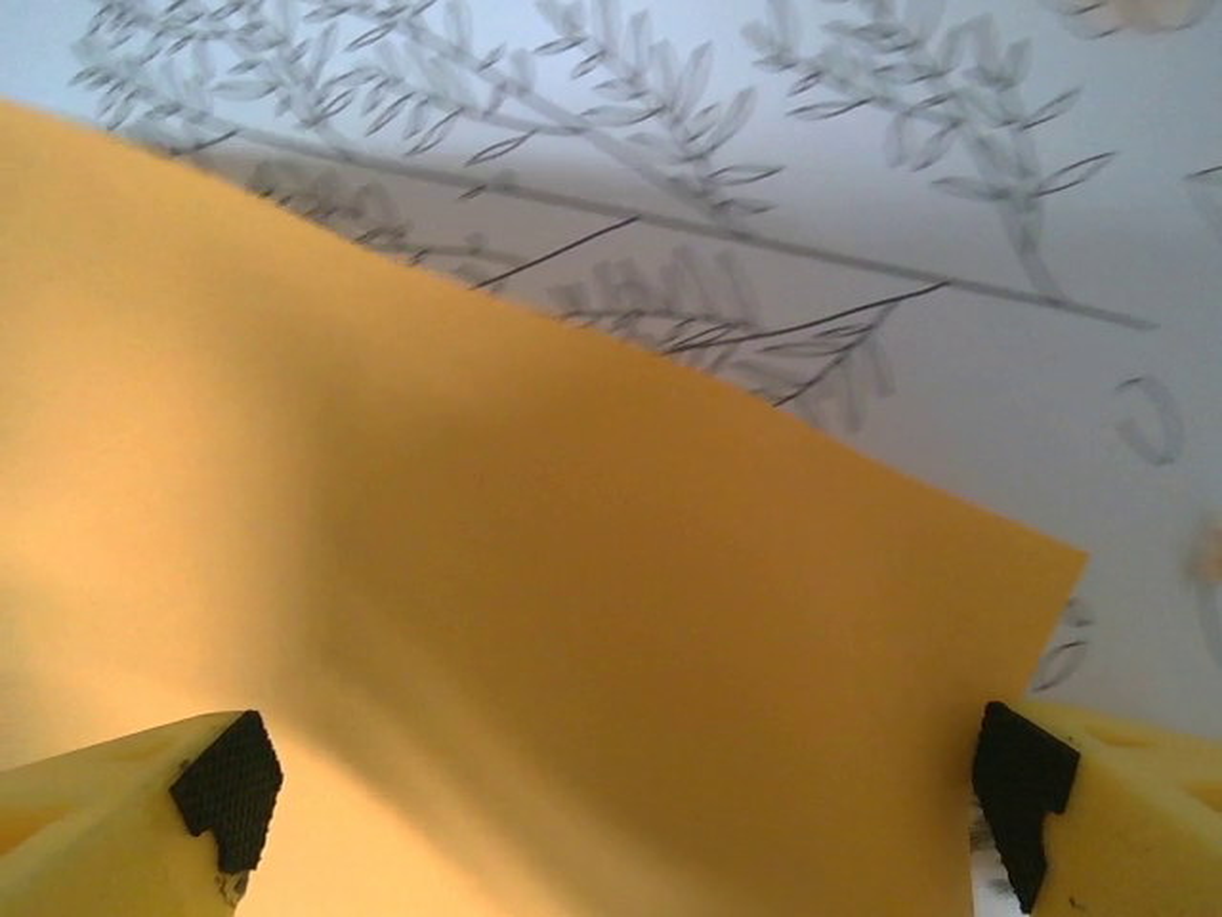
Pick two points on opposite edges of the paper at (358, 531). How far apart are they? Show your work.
Actual span ≈ 15.3 cm
Opposite edges: (14, 393), (965, 776)
Span in the image = sqrt((965 - 14)^2 + (776 - 393)^2) = 1025 px
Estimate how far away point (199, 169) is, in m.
0.111
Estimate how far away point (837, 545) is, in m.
0.096
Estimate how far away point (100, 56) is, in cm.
11.4
